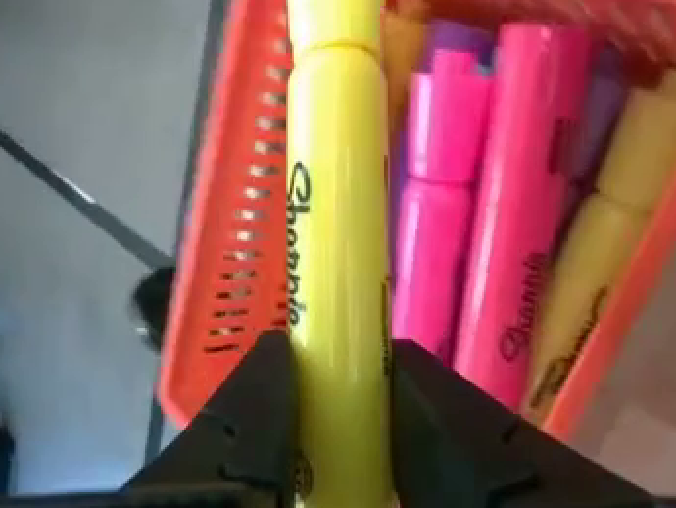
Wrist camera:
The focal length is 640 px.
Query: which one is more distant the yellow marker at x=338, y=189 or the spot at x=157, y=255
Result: The spot at x=157, y=255
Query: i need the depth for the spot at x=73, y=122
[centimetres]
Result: 194.7 cm
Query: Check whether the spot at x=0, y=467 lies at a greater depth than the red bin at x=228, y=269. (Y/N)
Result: Y
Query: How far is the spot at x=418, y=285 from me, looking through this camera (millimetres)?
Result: 155 mm
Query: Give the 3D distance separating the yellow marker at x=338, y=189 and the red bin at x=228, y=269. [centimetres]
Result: 10.1 cm
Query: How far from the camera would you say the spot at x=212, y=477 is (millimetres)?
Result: 61 mm
